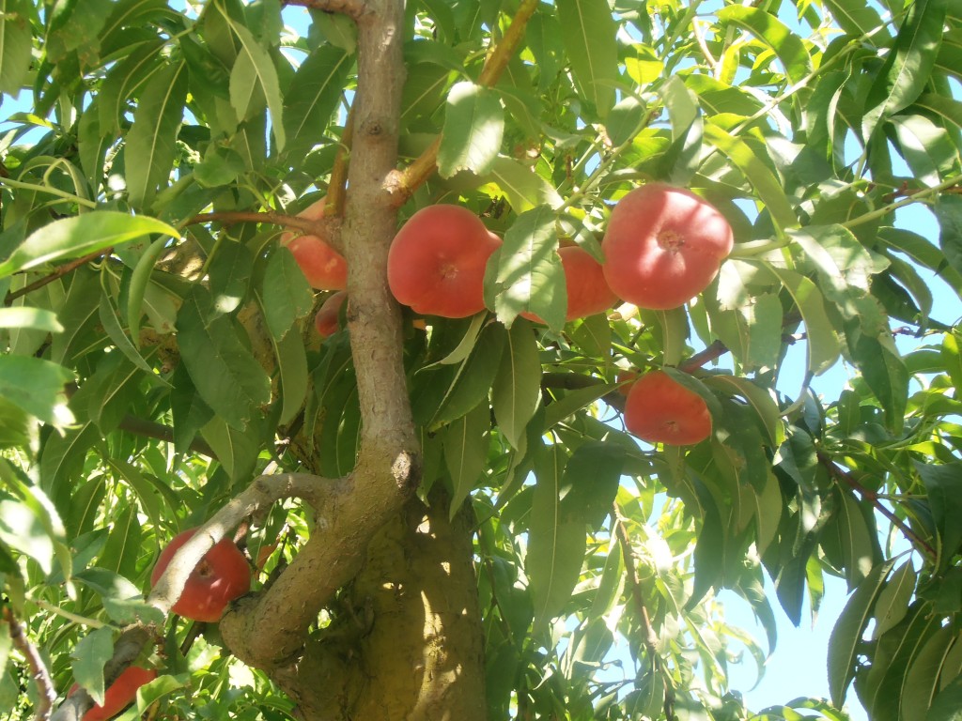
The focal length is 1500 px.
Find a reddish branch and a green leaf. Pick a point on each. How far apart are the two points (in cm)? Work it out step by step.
Reddish branch: at (875, 503), depth ≈ 100.6 cm
Green leaf: at (551, 539), depth ≈ 96.6 cm
Difference across the image ≈ 22.0 cm
Depth difference = 100.6 - 96.6 = 4.0 cm
Distance = √(difference across the image² + depth difference²) = √(22.0² + 4.0²) = 22.4 cm
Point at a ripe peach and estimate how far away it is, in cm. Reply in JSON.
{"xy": [664, 246], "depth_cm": 77.3}
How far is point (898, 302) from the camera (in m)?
0.91
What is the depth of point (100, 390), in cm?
92.5
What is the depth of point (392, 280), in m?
0.81
